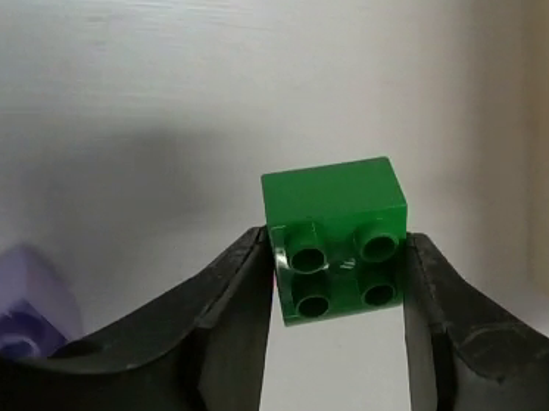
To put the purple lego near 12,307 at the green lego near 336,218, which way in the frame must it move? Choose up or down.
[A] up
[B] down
[A] up
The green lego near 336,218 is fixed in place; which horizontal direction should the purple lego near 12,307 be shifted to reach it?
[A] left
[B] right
[B] right
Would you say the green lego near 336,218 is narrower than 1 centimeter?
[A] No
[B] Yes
[A] No
